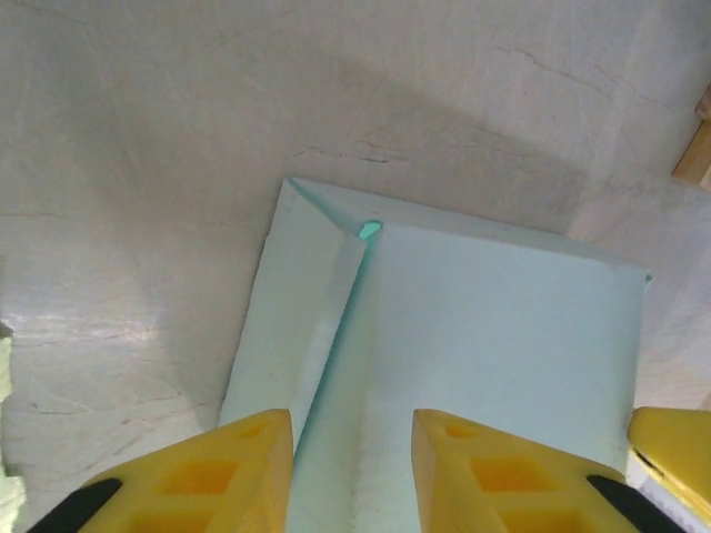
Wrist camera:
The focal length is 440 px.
Which is farther out, the point at (x=226, y=252) or the teal notch near (x=369, y=230)?

The point at (x=226, y=252)

the depth at the point at (x=384, y=348) in m? Roughly is fine.

0.10 metres

Calculate the distance from the point at (x=404, y=110) to the teal notch near (x=369, y=230). I need it in m. Roughly is fine.

0.06 metres

